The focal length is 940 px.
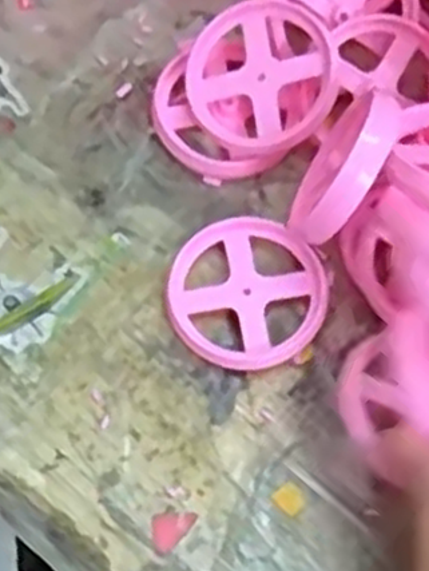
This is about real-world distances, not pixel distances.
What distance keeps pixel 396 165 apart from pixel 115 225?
0.125 meters

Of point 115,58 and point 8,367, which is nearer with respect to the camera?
point 8,367

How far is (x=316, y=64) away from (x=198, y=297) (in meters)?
0.112

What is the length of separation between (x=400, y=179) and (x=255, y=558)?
152 mm

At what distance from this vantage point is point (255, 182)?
423 millimetres

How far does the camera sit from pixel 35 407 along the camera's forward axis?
37.5 centimetres

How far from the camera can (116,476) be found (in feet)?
1.192

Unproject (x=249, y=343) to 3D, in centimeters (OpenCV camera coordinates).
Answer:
(1.4, 2.4, 38.1)

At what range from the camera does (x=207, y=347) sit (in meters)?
0.382

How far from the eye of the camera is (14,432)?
37.0 centimetres

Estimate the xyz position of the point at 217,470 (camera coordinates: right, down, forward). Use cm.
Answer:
(0.1, 7.2, 36.5)

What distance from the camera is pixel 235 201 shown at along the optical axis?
419 millimetres

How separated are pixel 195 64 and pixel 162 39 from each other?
0.136 feet

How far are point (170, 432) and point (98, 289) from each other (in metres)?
0.070

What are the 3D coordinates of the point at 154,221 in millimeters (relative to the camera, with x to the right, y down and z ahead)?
(-26, -27, 413)

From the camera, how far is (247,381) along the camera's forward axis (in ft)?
1.248

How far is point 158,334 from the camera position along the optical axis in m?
0.392

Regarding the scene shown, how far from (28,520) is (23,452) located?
27mm

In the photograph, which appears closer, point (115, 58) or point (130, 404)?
point (130, 404)

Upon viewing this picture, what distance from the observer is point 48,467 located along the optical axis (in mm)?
364
